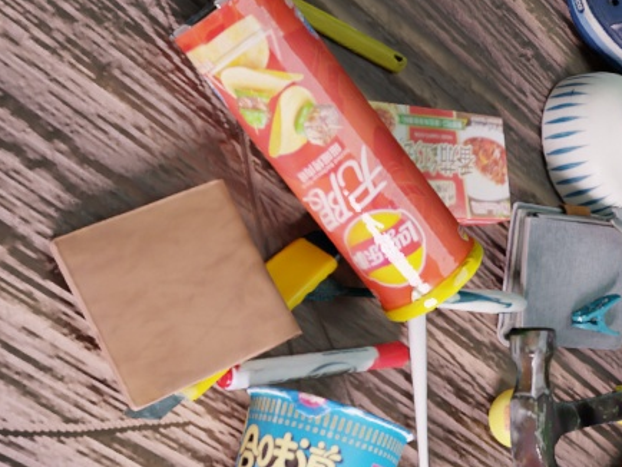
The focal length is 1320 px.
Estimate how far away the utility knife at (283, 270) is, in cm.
74.6
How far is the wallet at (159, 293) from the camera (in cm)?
70.5
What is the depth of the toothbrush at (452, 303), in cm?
84.7
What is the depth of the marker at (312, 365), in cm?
78.8
